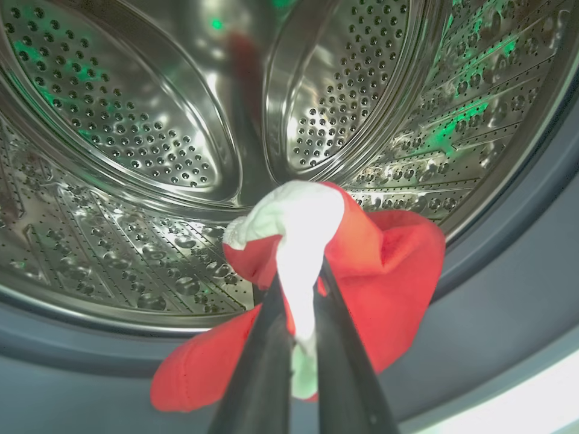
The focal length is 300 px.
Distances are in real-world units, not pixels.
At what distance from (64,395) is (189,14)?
34.6 cm

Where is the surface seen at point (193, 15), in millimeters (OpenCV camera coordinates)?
(-99, -210, 315)

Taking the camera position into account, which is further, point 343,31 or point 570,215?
point 343,31

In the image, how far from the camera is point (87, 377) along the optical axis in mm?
155

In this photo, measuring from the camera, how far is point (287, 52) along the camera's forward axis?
1.124 feet

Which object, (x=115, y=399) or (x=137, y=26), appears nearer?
(x=115, y=399)

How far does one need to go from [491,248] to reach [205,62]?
0.343 meters

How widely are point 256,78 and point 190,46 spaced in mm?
77

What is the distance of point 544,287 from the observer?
0.112 metres

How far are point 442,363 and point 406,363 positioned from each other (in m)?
0.018

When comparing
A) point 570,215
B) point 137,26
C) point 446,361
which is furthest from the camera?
point 137,26

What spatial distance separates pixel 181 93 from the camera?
359mm

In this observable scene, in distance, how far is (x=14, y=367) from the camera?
141 mm

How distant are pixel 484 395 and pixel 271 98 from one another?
1.146 feet

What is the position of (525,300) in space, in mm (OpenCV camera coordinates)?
(101, 36, 117)

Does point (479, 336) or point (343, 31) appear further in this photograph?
point (343, 31)

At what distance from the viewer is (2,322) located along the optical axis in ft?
0.510

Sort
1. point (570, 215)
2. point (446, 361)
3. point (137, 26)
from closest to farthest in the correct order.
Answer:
1. point (570, 215)
2. point (446, 361)
3. point (137, 26)

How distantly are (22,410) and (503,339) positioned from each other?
0.219 metres

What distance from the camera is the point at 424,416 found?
12.9cm

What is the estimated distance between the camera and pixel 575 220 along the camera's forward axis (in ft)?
0.347

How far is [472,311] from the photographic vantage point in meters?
0.133

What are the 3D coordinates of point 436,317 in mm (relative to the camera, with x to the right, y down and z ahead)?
(77, 53, 146)
